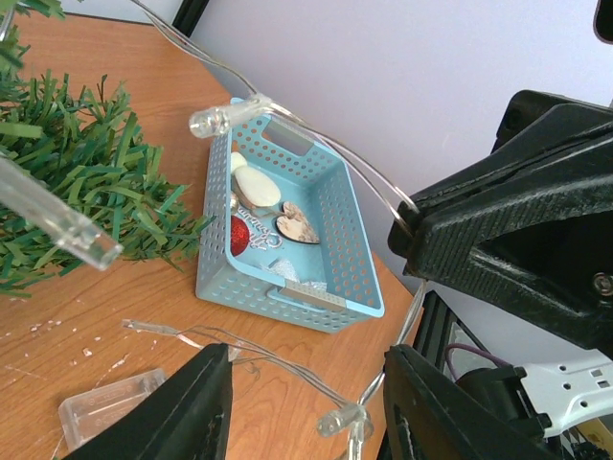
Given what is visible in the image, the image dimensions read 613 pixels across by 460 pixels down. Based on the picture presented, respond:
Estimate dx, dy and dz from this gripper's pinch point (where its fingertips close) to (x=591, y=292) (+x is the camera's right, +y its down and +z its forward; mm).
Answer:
(84, -17, 14)

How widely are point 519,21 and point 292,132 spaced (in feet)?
1.17

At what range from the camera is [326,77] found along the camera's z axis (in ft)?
2.21

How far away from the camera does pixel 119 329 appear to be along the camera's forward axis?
32.1cm

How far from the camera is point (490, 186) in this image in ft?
0.31

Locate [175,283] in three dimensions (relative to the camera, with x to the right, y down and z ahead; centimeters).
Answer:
(-13.1, 5.3, 38.4)

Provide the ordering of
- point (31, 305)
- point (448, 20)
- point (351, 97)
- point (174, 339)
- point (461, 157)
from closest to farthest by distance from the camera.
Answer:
point (31, 305)
point (174, 339)
point (448, 20)
point (461, 157)
point (351, 97)

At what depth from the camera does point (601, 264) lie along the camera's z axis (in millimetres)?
107

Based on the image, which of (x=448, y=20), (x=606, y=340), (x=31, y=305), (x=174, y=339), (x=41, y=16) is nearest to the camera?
(x=606, y=340)

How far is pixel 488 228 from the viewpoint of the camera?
89 millimetres

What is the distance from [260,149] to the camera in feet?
1.90

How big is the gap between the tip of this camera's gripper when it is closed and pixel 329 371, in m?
0.37

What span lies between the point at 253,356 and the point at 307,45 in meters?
0.54

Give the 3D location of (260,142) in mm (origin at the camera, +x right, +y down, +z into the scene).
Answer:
(-66, -135, 569)

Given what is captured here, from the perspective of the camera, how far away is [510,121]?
0.15 metres

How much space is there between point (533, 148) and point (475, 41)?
556mm

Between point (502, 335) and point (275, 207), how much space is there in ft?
1.65

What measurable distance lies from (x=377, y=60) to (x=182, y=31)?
40.2 centimetres

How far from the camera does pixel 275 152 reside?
58.7cm

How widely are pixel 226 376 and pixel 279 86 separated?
2.319ft

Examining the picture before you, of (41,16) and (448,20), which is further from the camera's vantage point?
(448,20)

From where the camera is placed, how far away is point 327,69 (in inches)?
26.30

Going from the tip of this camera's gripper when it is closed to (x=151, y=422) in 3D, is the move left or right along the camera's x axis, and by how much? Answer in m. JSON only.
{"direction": "left", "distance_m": 0.025}

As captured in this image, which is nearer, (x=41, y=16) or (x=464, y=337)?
(x=41, y=16)

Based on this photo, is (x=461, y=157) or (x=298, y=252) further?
(x=461, y=157)

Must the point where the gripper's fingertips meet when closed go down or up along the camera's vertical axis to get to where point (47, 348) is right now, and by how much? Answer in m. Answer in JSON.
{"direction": "down", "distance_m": 0.054}

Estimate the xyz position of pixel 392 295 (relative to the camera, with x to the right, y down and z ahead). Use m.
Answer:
(0.150, 0.109, 0.632)
